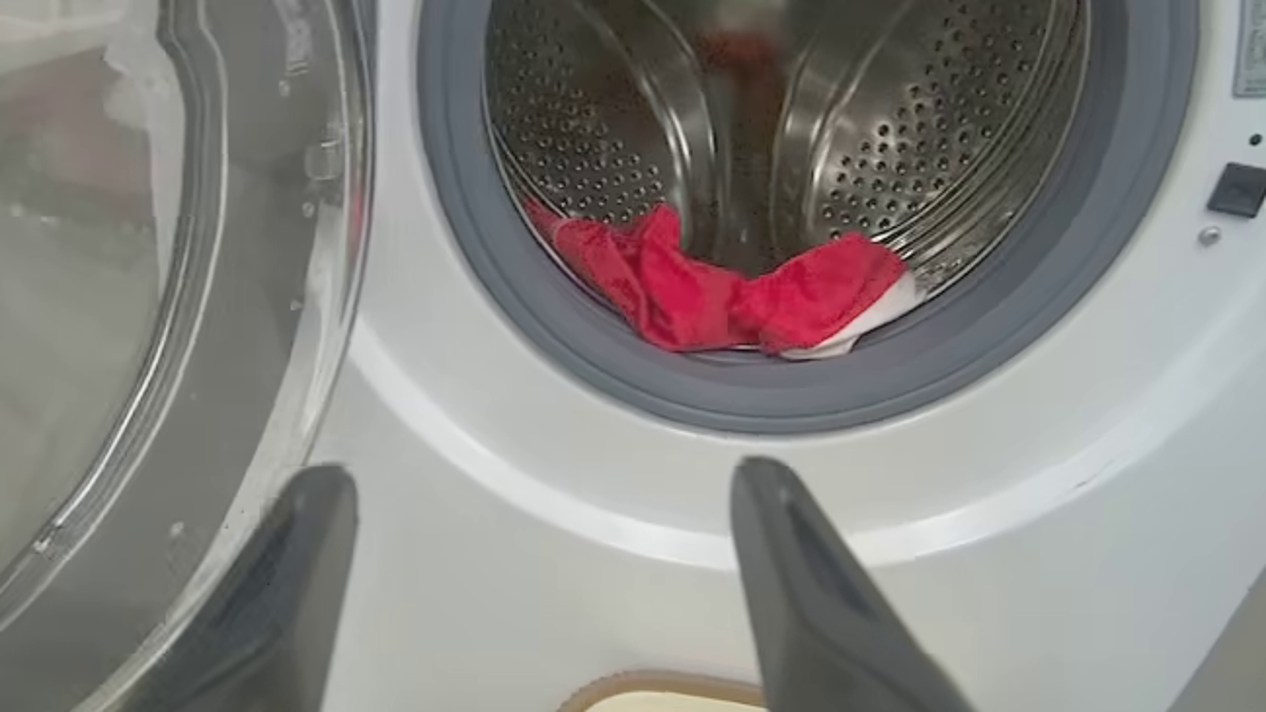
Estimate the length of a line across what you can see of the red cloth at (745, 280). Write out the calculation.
Actual size ≈ 16.5 cm
Opposite edges: (584, 277), (893, 283)
Apparent size = √((893 - 584)² + (283 - 277)²) = 309 px
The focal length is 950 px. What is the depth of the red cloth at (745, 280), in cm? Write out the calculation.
Depth = focal length × actual size / apparent size = 950 × 16.5 / 309 = 50.7 cm
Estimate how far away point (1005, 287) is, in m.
0.440
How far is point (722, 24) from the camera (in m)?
0.671
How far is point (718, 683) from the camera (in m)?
0.548
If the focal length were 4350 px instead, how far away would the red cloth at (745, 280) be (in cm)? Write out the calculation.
Depth = focal length × actual size / apparent size = 4350 × 16.5 / 309 = 232.3 cm
